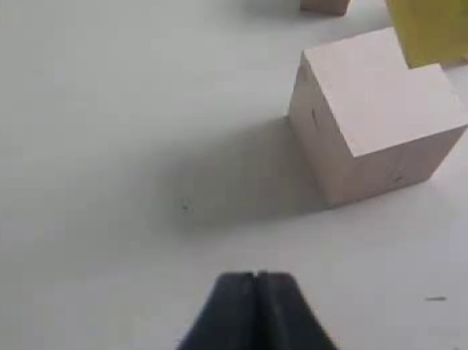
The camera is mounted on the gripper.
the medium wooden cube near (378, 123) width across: 108 mm.
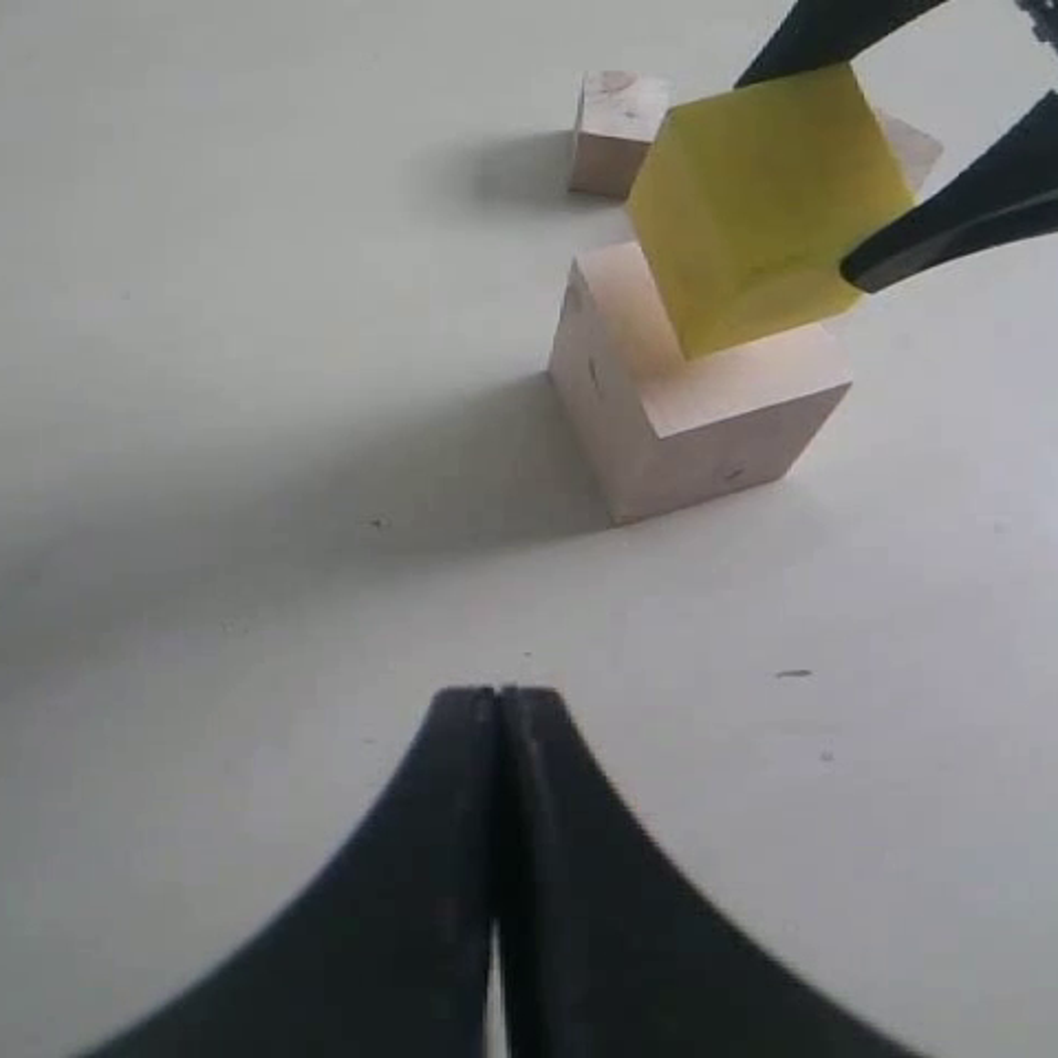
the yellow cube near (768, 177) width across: 79 mm.
